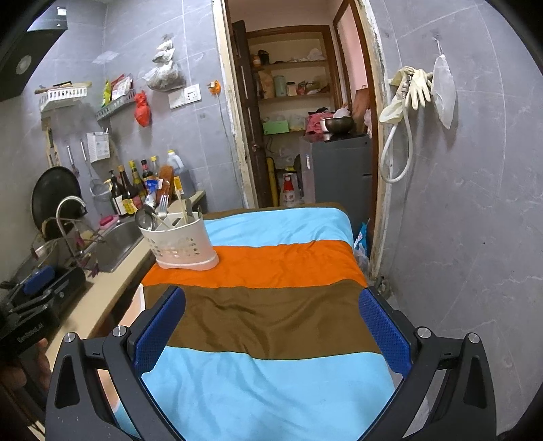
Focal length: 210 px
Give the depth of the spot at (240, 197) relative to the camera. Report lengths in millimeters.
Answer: 1076mm
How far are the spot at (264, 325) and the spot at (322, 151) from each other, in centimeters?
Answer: 118.6cm
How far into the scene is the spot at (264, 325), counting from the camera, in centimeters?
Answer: 32.1cm
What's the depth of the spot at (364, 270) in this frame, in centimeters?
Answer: 128.6cm
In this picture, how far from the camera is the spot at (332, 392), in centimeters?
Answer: 20.1cm
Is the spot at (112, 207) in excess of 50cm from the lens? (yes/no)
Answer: Yes
